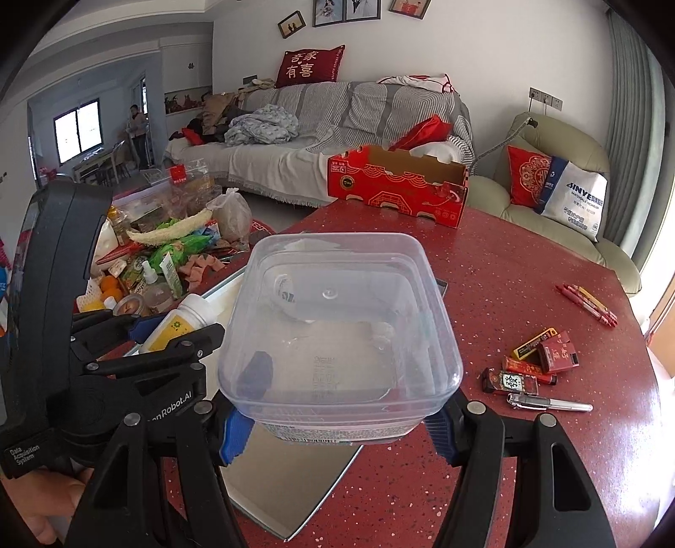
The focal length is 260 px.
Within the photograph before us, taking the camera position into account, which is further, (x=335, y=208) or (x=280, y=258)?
(x=335, y=208)

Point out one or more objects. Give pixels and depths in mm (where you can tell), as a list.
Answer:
- red table (506, 261): 390 mm
- silver pen (549, 405): 180 mm
- clear plastic container (338, 333)

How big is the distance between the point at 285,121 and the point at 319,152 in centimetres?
65.1

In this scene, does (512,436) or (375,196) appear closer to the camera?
(512,436)

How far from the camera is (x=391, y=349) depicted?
0.082m

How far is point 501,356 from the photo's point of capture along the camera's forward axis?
243 mm

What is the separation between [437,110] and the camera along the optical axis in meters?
1.281

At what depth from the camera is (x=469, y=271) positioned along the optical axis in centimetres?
36.3

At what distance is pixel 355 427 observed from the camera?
3.34 inches

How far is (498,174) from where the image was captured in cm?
120.5

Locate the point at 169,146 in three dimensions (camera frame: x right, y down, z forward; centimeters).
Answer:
(-172.1, -143.9, 190.8)

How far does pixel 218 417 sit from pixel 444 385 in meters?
0.073

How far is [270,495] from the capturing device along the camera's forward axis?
0.455 ft

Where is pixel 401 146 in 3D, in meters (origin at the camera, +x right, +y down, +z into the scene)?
(0.298, -0.698, 1.111)

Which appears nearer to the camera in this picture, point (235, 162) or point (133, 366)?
point (133, 366)

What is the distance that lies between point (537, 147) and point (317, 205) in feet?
4.553

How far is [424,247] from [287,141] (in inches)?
67.05

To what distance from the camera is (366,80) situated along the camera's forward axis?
5.130 feet
